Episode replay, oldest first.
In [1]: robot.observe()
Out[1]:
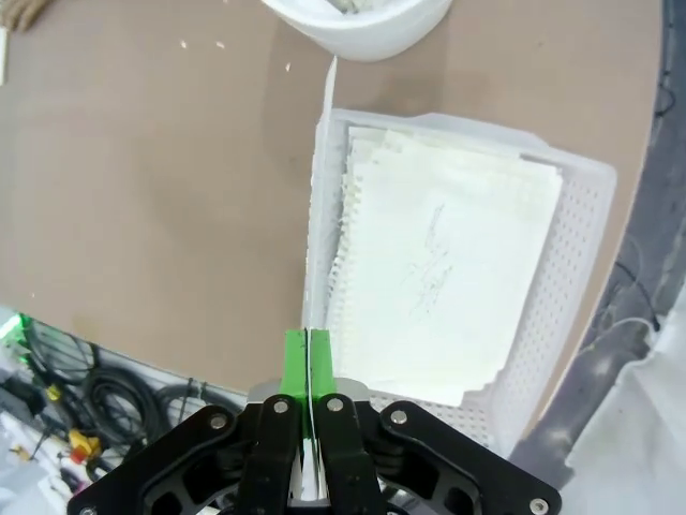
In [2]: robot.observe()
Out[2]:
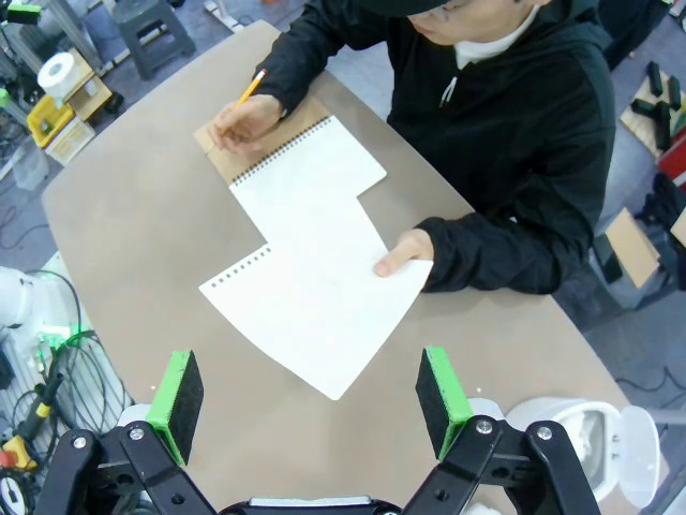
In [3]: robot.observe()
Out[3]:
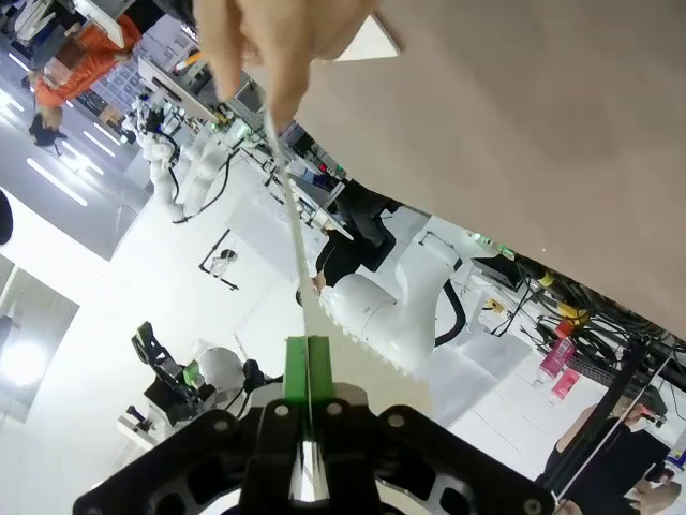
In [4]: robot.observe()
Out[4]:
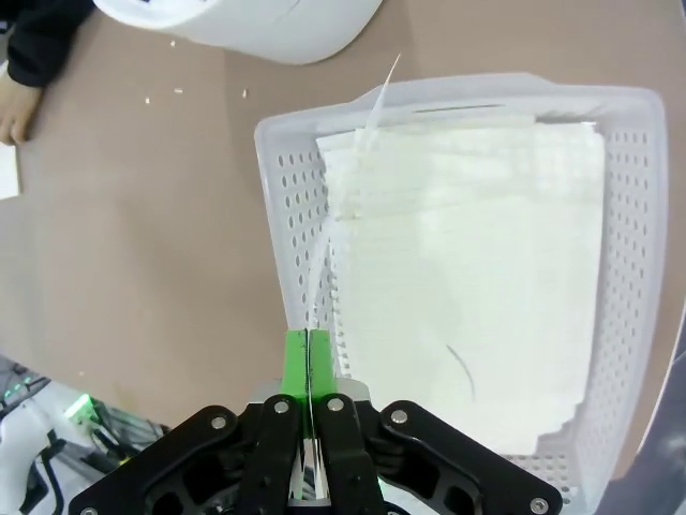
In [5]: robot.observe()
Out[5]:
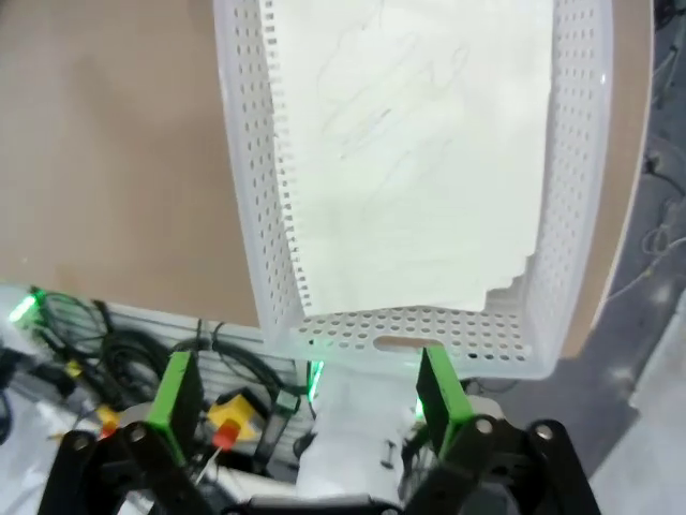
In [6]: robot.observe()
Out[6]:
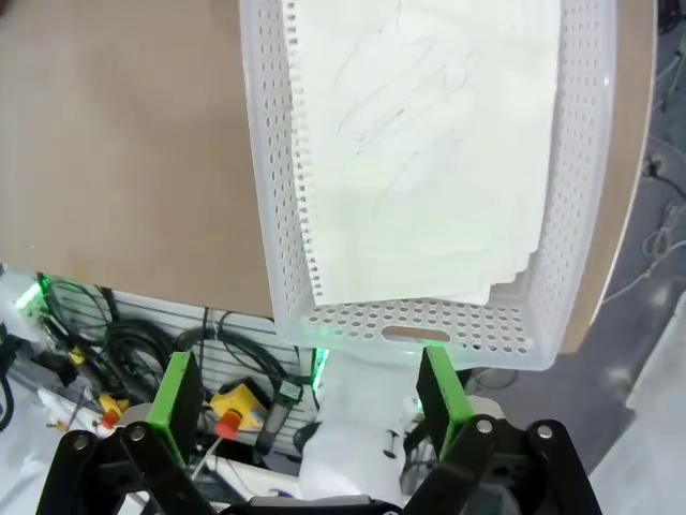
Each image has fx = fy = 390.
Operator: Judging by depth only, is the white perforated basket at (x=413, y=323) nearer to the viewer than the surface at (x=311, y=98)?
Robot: no
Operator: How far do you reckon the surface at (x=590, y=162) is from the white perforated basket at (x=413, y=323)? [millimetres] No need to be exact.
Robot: 180 mm
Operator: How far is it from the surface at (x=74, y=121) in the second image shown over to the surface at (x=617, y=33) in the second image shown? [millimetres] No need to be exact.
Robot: 2541 mm
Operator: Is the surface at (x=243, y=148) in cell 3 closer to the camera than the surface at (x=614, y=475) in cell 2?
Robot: no
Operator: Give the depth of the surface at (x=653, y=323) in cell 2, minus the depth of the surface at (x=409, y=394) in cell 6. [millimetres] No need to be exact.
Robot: 884 mm
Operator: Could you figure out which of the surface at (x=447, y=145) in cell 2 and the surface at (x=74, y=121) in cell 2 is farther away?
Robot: the surface at (x=74, y=121) in cell 2
